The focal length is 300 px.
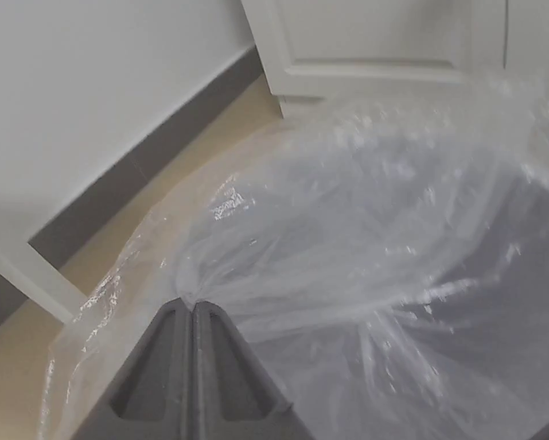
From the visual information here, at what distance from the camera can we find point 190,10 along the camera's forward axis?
21.78 inches

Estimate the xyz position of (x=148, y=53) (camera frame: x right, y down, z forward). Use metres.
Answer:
(-0.249, -0.341, 0.507)

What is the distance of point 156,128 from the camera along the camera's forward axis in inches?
23.09

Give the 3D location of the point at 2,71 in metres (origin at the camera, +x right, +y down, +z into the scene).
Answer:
(-0.416, -0.217, 0.293)

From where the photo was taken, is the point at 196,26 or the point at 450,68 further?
the point at 196,26

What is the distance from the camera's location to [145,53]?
0.502 metres

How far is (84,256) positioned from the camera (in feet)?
1.665

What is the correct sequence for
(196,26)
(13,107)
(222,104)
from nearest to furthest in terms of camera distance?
(13,107)
(196,26)
(222,104)

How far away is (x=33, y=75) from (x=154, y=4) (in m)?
0.300

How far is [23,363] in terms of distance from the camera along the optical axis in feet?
1.202

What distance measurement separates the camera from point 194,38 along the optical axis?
1.938 feet

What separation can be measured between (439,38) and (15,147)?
67.0 centimetres

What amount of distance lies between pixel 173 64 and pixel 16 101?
1.147 feet

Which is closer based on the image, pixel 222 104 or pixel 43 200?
pixel 43 200

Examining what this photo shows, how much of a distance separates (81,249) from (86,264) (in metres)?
0.051

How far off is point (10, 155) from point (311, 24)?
545 millimetres

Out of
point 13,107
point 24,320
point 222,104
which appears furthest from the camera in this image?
point 222,104

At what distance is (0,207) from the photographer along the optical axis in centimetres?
36.7

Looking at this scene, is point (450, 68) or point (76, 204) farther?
point (76, 204)

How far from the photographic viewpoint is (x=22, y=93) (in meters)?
0.334

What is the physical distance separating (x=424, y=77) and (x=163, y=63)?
1.656 feet

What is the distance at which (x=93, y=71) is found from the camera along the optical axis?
0.426 metres

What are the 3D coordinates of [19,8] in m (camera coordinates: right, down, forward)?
(-0.390, -0.324, 0.272)
